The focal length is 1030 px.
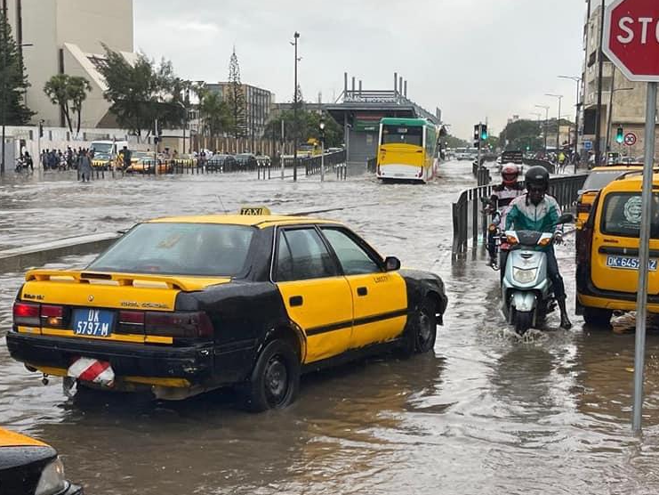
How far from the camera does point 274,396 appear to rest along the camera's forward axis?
7.45 meters

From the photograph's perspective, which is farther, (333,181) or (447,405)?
(333,181)

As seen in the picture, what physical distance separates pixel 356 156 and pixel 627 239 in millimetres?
66520

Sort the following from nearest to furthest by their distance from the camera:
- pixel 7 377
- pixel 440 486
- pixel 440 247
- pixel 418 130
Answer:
pixel 440 486 < pixel 7 377 < pixel 440 247 < pixel 418 130

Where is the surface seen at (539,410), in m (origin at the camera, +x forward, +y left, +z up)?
(7.72, -1.58, -1.23)

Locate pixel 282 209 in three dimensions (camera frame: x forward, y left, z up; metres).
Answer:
(31.39, 1.43, 1.15)

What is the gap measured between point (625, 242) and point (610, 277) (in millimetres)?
398

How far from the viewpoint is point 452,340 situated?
10604mm

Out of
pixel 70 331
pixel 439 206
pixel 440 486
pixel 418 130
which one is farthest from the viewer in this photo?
pixel 418 130

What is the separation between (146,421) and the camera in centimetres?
725

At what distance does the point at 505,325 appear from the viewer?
37.5 ft

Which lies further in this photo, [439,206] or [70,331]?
[439,206]

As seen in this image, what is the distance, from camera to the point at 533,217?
1103cm

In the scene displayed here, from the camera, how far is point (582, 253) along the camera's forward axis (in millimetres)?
11102

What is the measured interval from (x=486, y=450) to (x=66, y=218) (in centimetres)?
2317

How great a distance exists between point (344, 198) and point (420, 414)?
31.0m

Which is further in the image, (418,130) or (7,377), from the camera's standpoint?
(418,130)

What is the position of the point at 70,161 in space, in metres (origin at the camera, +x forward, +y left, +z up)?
(76.12, 19.00, 6.30)

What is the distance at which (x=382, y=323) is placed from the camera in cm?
878

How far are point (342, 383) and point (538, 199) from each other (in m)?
3.70

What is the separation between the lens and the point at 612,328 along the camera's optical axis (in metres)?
11.4

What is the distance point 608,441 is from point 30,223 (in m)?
21.8

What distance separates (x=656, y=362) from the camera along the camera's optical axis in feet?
31.3
